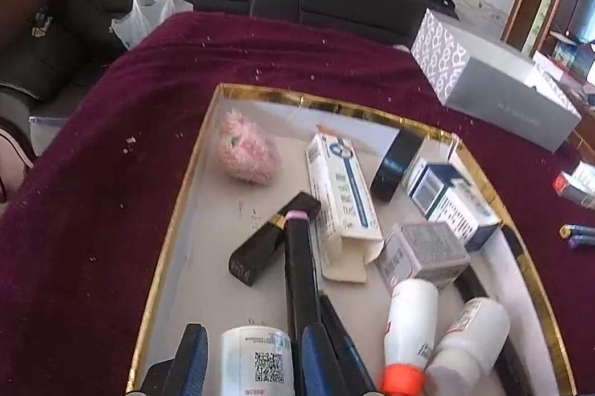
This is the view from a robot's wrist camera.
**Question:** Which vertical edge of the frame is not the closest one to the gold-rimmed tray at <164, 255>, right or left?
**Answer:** Right

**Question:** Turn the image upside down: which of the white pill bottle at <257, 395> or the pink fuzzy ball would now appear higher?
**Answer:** The white pill bottle

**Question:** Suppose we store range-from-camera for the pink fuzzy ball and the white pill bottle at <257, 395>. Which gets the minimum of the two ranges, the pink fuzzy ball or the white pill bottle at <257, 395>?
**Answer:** The white pill bottle

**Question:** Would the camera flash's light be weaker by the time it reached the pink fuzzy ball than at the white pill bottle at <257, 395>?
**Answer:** Yes

